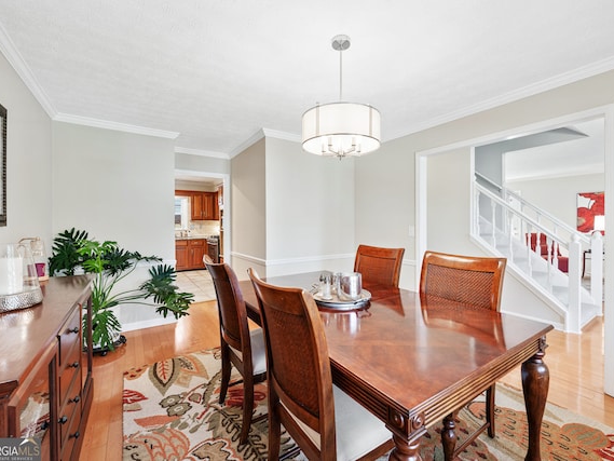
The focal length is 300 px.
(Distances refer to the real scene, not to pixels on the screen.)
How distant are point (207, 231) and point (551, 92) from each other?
26.0 feet

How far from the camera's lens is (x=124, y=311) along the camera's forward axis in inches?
138

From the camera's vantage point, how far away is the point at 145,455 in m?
1.61

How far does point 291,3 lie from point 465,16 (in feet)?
3.11

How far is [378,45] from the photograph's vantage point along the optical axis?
1.89 metres

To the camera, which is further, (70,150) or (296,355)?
(70,150)

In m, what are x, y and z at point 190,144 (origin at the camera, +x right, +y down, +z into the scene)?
(-1.58, -1.18, 4.17)

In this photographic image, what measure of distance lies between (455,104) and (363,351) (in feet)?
8.61

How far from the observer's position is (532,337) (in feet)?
3.90

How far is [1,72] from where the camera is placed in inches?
75.2

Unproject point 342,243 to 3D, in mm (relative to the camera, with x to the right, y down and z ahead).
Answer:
(504, 181, 4156)

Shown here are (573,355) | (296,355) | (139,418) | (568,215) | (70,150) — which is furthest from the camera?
(568,215)

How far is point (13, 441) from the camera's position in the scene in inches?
30.1

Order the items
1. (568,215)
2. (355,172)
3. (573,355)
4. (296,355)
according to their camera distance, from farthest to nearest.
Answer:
(568,215)
(355,172)
(573,355)
(296,355)

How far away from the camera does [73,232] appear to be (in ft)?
10.5

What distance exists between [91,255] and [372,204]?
10.5 feet

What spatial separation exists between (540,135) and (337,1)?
160 inches

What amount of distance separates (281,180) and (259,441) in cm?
264

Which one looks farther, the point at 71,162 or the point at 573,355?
the point at 71,162

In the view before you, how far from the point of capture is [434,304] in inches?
65.0

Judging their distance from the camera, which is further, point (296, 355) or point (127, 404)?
point (127, 404)

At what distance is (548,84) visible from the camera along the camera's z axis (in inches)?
90.4

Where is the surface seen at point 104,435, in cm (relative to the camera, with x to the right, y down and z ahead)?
(-117, 118, 178)
